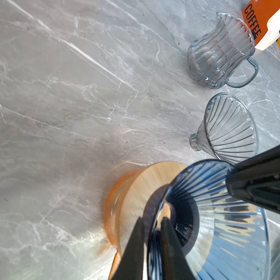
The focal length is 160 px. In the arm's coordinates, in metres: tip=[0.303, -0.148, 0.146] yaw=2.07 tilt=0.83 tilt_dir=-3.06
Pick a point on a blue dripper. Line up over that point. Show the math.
Blue dripper: at (213, 218)
Spot straight below the gripper: (151, 227)
Offset right in the picture ~ 0.071 m
Offset up in the picture ~ -0.005 m (measured in the arm's xy plane; from this camera angle, the point appears above the landing spot)
Picture right, in the arm's axes = (cos(yaw), sin(yaw)) = (cos(2.07), sin(2.07)) = (-0.479, 0.878)
Picture up, in the arm's axes = (-sin(yaw), cos(yaw)) = (-0.878, -0.479)
Move = offset right * picture right + offset up * picture up = 0.071 * (-0.479, 0.878) + (-0.005) * (-0.878, -0.479) = (-0.030, 0.065) m
Target = tip + move = (0.303, -0.148) + (-0.030, 0.065) = (0.273, -0.083) m
Distance to move = sqrt((-0.030)**2 + 0.065**2) = 0.072 m
Lined up before moving (within 0.02 m)? 0.072 >= 0.02, so no
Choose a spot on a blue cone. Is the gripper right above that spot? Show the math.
Blue cone: at (201, 191)
Spot straight below the gripper: (151, 227)
Offset right in the picture ~ 0.054 m
Offset up in the picture ~ 0.017 m
Picture right, in the arm's axes = (cos(yaw), sin(yaw)) = (cos(2.07), sin(2.07)) = (-0.479, 0.878)
Picture up, in the arm's axes = (-sin(yaw), cos(yaw)) = (-0.878, -0.479)
Move = offset right * picture right + offset up * picture up = 0.054 * (-0.479, 0.878) + 0.017 * (-0.878, -0.479) = (-0.041, 0.039) m
Target = tip + move = (0.303, -0.148) + (-0.041, 0.039) = (0.262, -0.109) m
Distance to move = sqrt((-0.041)**2 + 0.039**2) = 0.057 m
Lined up (within 0.02 m)? 0.057 >= 0.02, so no
